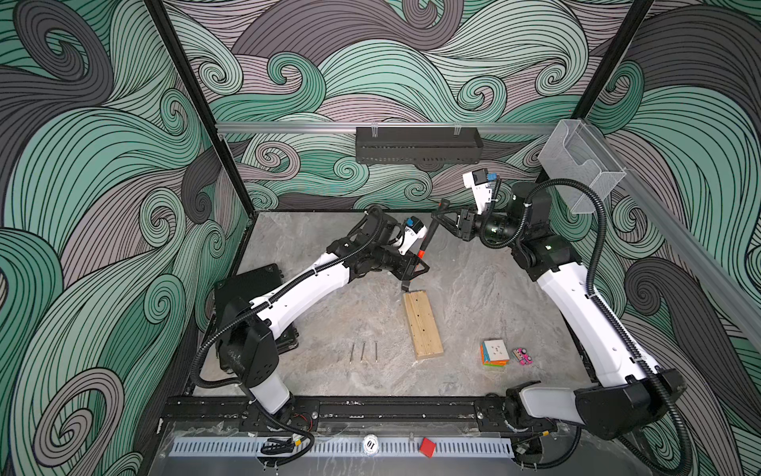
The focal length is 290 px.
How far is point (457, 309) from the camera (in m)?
0.949
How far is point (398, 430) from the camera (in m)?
0.734
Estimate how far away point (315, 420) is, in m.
0.741
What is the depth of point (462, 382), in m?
0.806
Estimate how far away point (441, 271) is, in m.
1.043
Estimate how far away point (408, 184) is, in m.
1.184
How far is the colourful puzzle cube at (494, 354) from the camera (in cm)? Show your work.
Actual span ≈ 7.9 cm
Edges: (494, 339), (494, 368)
Span in pixels = 368 - 339 = 29 px
Depth = focal length · actual span / span in pixels = 290 · 7.9 / 29 = 79.0 cm
